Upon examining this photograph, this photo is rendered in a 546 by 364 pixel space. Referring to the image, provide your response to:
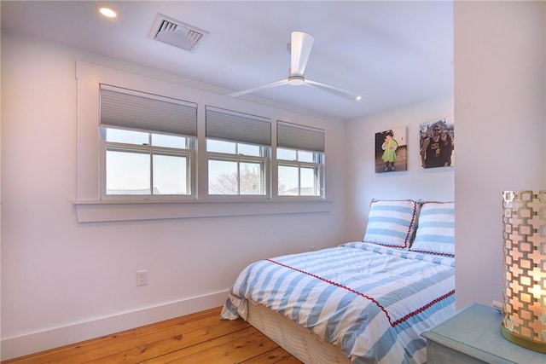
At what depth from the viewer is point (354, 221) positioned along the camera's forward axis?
12.6 feet

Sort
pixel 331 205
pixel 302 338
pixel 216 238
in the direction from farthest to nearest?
pixel 331 205, pixel 216 238, pixel 302 338

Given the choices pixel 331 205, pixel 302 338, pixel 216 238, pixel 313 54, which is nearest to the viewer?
pixel 302 338

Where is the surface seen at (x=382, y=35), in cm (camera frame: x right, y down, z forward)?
(75, -100, 186)

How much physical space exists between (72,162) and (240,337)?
6.10 ft

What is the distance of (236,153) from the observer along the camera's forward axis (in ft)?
9.78

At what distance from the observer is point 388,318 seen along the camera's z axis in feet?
4.62

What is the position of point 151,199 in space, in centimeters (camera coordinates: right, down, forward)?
(-108, 15, 242)

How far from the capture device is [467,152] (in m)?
1.09

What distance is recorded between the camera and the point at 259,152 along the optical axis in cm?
319

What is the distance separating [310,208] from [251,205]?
893 mm

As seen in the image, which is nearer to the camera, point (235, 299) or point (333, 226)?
point (235, 299)

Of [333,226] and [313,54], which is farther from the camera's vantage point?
[333,226]

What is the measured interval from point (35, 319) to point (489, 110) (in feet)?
9.59

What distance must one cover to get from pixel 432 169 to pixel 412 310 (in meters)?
2.01

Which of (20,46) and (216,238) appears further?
(216,238)

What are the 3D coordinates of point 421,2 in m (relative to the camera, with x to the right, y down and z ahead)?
(0.84, -1.02, 1.55)

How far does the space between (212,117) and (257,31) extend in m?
1.12

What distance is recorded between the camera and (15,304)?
187cm

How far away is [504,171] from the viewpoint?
3.27ft

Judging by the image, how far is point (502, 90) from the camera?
1.00 meters

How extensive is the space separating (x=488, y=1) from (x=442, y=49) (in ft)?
3.66

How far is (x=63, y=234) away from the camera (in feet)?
6.68
